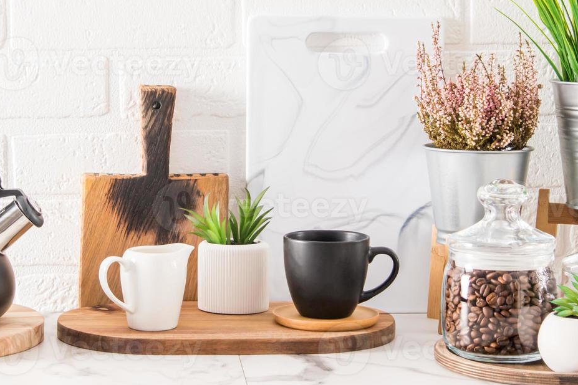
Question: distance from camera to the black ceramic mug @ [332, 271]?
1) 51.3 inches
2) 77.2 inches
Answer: 1) 51.3 inches

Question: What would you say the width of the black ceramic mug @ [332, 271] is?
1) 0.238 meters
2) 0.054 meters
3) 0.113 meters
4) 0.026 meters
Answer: 3) 0.113 meters

